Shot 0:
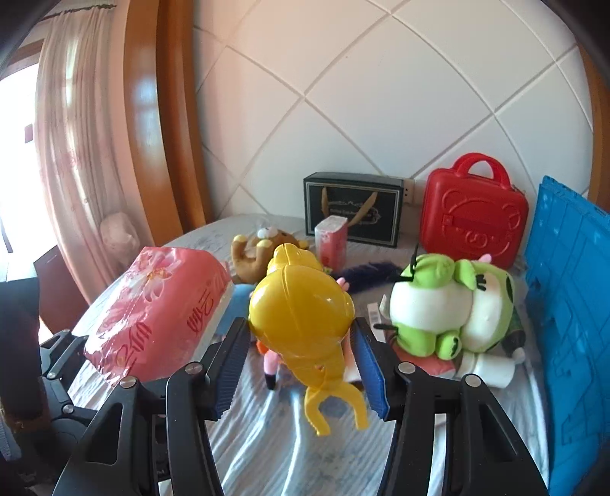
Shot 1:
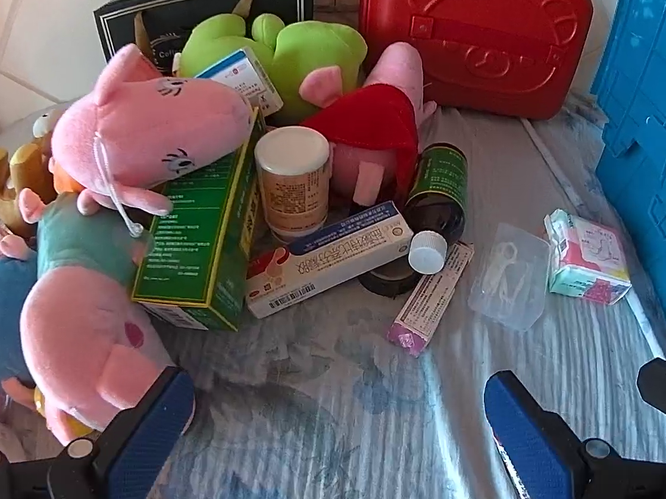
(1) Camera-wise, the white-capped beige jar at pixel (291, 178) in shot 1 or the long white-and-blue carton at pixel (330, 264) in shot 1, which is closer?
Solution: the white-capped beige jar
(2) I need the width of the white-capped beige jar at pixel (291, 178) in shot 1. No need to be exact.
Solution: 5 centimeters
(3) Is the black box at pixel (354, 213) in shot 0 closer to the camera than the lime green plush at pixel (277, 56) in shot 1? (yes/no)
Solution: no
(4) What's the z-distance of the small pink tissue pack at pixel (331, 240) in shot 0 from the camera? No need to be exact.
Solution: 49 centimeters
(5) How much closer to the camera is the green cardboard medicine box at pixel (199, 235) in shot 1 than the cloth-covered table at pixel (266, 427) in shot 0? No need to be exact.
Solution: 6 centimeters
